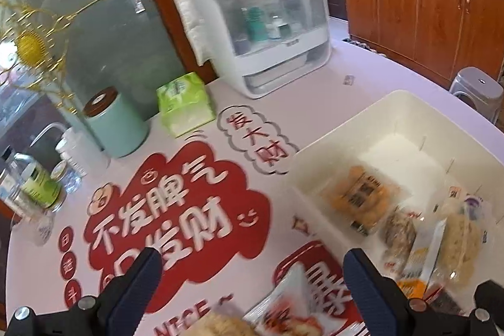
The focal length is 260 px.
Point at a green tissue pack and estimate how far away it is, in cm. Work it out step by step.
Position in the image: (185, 108)
Edge pixels: (160, 115), (207, 93)
Size in pixels = √((207 − 160)² + (115 − 93)²) = 52 px
Actual size ≈ 10.1 cm
Distance = focal length × actual size ÷ size in pixels = 260 × 10.1 ÷ 52 = 50.5 cm
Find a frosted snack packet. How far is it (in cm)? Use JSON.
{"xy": [365, 196], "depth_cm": 28.1}
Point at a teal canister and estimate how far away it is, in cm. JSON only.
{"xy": [114, 119], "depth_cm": 45.0}
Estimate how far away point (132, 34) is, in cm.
46.0
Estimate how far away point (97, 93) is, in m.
0.502
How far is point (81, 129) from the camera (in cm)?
45.4
